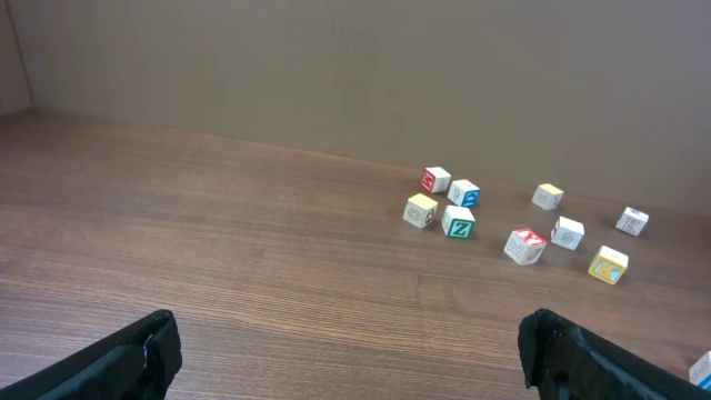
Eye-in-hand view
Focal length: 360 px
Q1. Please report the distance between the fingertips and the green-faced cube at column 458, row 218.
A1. My estimate: 14.7 inches.

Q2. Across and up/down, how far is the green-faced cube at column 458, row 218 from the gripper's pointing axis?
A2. It's 5.0 inches to the right and 5.7 inches down.

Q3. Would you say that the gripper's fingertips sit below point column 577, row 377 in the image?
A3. No.

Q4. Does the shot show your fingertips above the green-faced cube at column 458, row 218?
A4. No.

